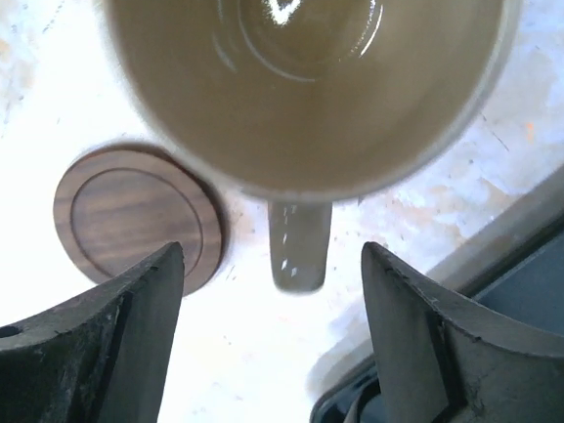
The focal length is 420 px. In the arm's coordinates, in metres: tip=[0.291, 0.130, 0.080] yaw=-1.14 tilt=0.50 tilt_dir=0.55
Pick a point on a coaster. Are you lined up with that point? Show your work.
Coaster: pixel (132, 205)
Going straight down, the gripper lands at: (283, 188)
Offset right in the image ≈ -0.075 m
Offset up in the image ≈ -0.011 m
Image right, in the arm's axes = (cos(yaw), sin(yaw)) = (cos(-1.14), sin(-1.14)) = (0.418, -0.909)
Image up, in the arm's axes = (-sin(yaw), cos(yaw)) = (0.909, 0.418)
Move = offset right × image right + offset up × image up = -0.075 × (0.418, -0.909) + (-0.011) × (0.909, 0.418) = (-0.041, 0.064) m
Target = tip + move = (0.291, 0.130) + (-0.041, 0.064) = (0.250, 0.194) m
Distance to move = √((-0.041)² + 0.064²) = 0.076 m
Lined up (within 0.02 m)? 0.076 ≥ 0.02, so no
